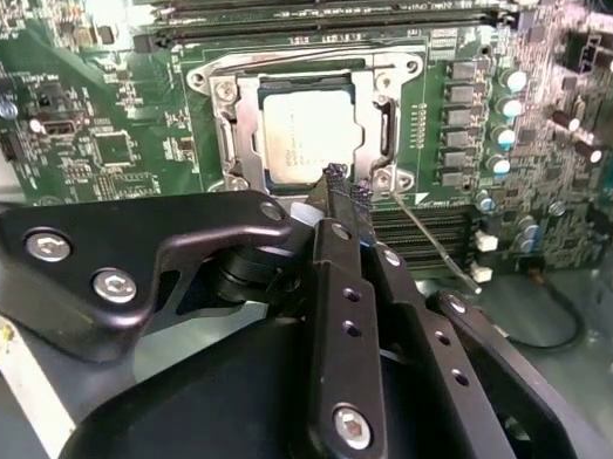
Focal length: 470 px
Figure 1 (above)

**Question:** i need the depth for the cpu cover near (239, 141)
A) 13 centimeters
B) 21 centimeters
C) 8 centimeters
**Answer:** B) 21 centimeters

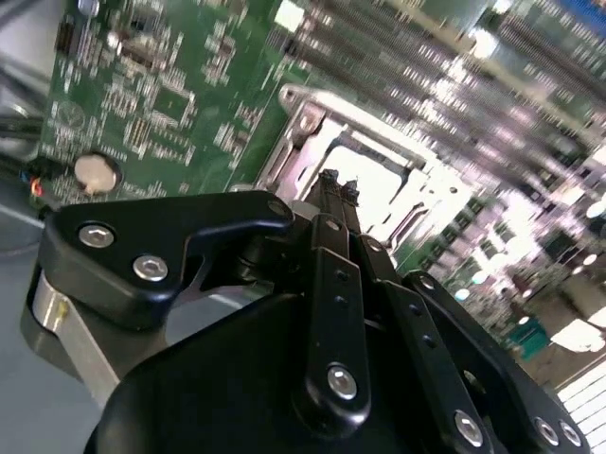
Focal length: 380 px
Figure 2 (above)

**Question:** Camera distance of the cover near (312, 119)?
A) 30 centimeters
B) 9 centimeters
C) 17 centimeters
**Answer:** C) 17 centimeters

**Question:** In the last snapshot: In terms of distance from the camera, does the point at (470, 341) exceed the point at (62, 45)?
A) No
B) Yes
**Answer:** A) No

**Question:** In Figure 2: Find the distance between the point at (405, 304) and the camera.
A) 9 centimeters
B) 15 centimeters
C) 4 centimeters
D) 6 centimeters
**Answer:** A) 9 centimeters

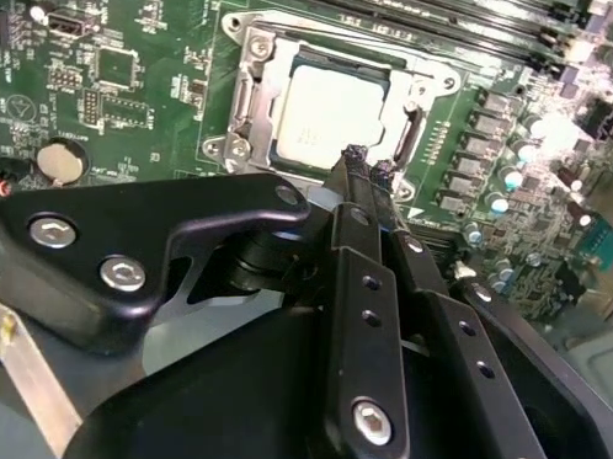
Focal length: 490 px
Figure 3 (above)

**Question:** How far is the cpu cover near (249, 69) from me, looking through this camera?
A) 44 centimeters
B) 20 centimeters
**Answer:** B) 20 centimeters

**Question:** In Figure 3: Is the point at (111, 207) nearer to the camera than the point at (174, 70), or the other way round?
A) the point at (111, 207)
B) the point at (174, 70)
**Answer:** A) the point at (111, 207)

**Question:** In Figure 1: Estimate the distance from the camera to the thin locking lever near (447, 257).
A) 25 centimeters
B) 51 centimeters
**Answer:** A) 25 centimeters

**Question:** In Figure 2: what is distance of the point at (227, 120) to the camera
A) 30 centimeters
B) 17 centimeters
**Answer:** B) 17 centimeters

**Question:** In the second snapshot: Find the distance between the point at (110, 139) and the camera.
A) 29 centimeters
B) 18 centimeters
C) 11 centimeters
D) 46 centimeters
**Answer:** B) 18 centimeters

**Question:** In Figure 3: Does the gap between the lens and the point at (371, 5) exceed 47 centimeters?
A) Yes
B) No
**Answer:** B) No

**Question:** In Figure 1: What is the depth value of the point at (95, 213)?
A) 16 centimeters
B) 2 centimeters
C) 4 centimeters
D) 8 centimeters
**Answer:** D) 8 centimeters

